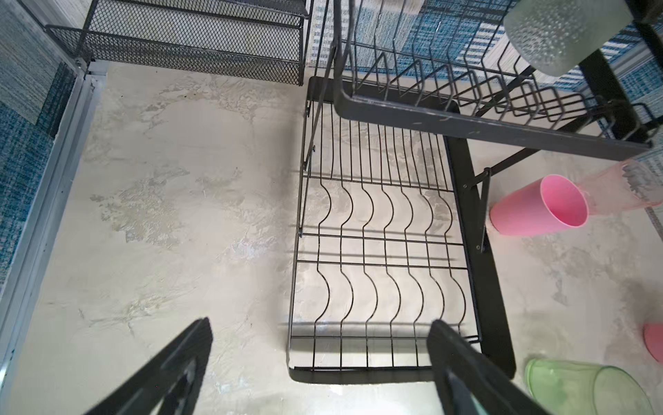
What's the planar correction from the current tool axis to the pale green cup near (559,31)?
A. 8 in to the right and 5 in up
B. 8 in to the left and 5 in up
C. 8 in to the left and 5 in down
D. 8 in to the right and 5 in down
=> A
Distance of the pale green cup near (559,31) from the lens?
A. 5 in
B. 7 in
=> B
